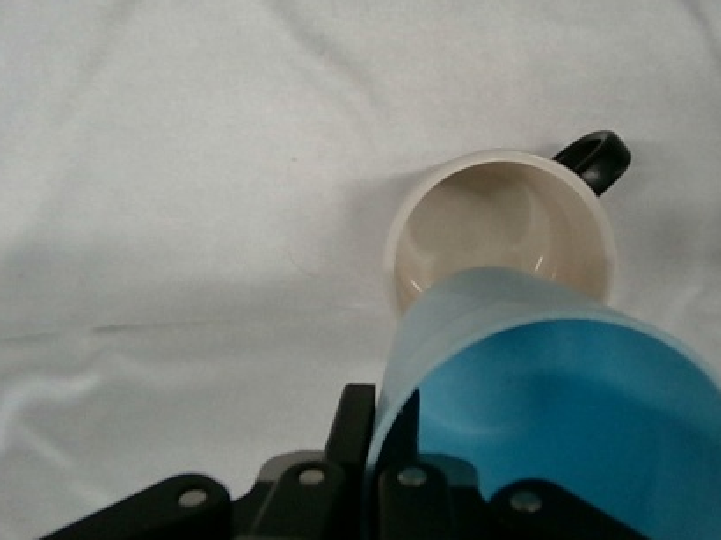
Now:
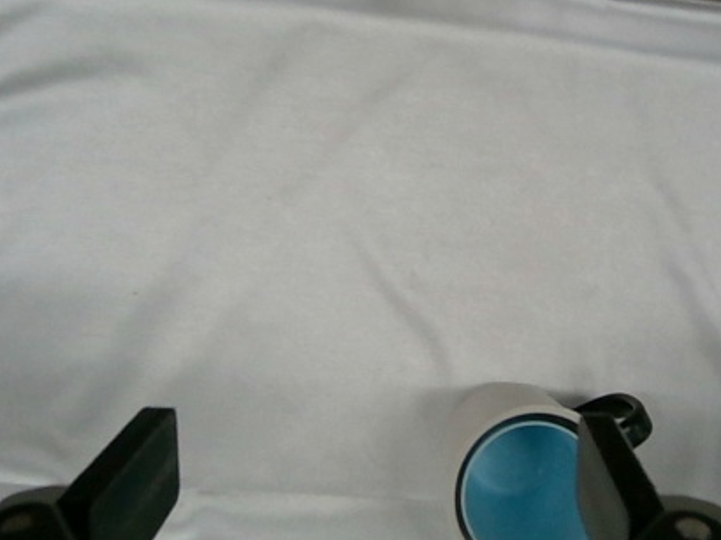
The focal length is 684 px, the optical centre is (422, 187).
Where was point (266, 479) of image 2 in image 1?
[175, 305]
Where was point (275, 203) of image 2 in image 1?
out of view
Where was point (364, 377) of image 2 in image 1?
[279, 169]
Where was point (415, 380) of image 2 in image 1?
[343, 166]
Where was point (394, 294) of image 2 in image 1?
[302, 63]
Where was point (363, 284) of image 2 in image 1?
[261, 54]
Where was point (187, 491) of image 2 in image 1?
[81, 331]
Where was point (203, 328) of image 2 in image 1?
[67, 133]
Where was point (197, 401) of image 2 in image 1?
[75, 223]
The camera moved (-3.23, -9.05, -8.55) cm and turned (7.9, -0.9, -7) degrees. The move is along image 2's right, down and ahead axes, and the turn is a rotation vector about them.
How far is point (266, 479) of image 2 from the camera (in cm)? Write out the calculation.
Same point in image 1: (175, 305)
Lens distortion: small
Without the rotation = (175, 305) rotated by (-7.9, 0.9, 7) degrees = (161, 372)
Disparity in y = 372 − 479 = -107 px
Pixels from centre = 372 − 187 = 185 px
Depth = (focal length × move down − pixels from centre × move ahead) ÷ disparity = (684 × (-9.05) − 185 × (-8.55)) ÷ (-107) = (-6190.2 − (-1581.75)) ÷ (-107) = -4608.45 ÷ (-107) = 43.1 cm
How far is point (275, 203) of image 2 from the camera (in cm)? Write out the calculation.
Same point in image 1: out of view, so can't triangulate
Depth by eye ≈ 44.1 cm
